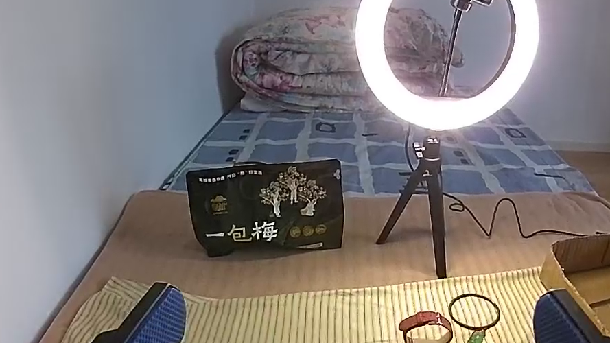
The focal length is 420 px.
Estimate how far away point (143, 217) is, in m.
0.70
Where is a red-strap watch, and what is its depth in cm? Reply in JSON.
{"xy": [426, 334], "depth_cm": 50.0}
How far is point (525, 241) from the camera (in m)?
0.69
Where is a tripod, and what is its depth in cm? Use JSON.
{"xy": [436, 194], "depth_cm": 60.8}
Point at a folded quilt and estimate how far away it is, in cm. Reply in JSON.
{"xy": [299, 59], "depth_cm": 130.3}
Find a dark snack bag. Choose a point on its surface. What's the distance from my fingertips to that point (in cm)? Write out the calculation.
Where the fingertips would meet: at (354, 279), depth ≈ 13.1 cm
Dark snack bag: at (266, 208), depth ≈ 62.2 cm
Forward = object depth − fingertip depth = 62.2 − 13.1 = 49.1 cm
Right of the fingertips ≈ -13.2 cm
Down from the fingertips ≈ 2.4 cm
Distance = √(forward² + right² + down²) = √(49.1² + (-13.2)² + 2.4²) = 50.9 cm
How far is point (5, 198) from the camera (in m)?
0.39
